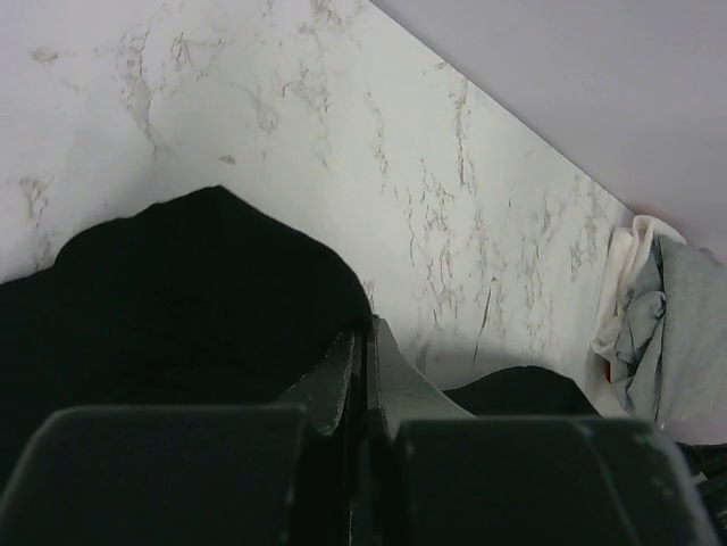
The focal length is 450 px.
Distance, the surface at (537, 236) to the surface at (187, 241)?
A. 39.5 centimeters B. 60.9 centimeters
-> A
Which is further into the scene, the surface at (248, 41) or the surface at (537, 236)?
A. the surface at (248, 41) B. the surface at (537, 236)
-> B
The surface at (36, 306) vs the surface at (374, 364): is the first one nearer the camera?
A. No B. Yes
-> A
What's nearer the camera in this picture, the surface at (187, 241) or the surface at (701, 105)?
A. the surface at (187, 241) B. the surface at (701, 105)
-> A
